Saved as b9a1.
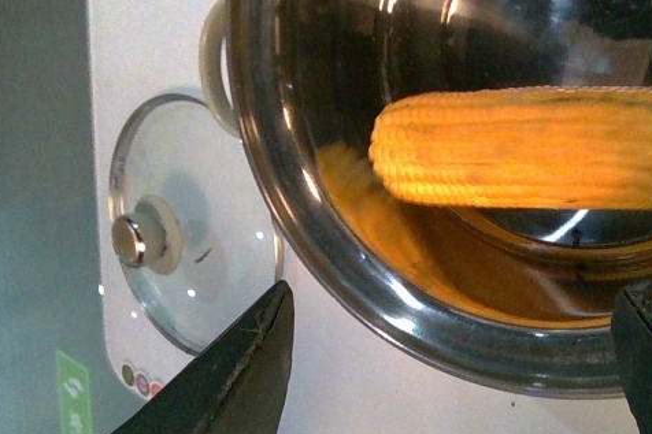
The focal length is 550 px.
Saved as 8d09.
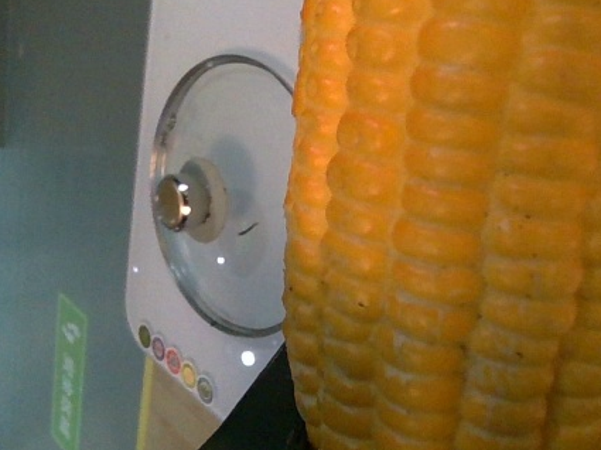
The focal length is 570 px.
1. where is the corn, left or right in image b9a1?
right
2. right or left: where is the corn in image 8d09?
right
